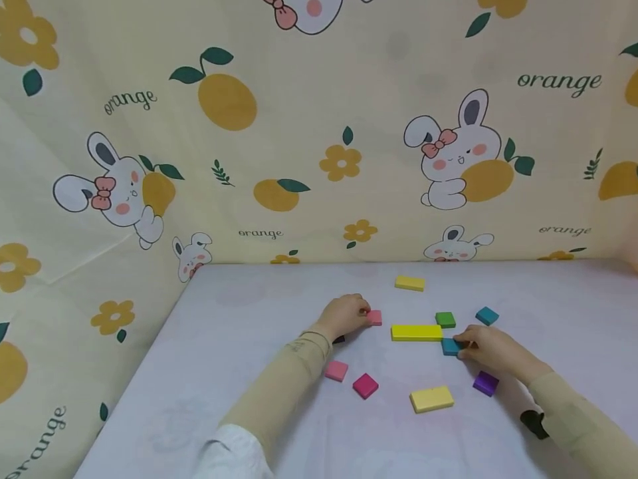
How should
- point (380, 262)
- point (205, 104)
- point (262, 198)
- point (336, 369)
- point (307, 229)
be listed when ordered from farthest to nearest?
point (380, 262), point (307, 229), point (262, 198), point (336, 369), point (205, 104)

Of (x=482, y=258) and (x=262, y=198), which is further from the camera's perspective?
(x=482, y=258)

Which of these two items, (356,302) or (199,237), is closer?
(356,302)

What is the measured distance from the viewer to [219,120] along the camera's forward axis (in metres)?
0.497

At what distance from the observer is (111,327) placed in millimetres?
595

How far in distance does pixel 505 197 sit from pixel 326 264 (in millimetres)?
411

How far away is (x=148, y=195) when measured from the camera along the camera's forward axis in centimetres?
58.5

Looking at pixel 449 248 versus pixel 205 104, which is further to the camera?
pixel 449 248

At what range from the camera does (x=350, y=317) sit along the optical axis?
53.7 cm

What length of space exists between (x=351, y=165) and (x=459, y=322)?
379mm

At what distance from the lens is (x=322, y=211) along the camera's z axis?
624 mm

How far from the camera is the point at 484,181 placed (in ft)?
1.743

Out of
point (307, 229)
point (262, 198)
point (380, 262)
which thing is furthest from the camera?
point (380, 262)

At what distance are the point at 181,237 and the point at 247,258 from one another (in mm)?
156

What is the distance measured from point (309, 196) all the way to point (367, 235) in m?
0.165

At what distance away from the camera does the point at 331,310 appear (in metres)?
0.552

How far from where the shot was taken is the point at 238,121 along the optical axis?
491mm

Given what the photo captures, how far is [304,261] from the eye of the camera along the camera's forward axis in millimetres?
776

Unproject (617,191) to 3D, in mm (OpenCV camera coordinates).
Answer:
(532, -95, 537)

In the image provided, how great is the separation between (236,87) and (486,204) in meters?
0.473

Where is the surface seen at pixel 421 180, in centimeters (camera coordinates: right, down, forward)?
(17.9, -11.4, 54.5)

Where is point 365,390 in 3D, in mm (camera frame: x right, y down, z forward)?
(75, 267, 503)

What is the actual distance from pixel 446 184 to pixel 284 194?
292mm
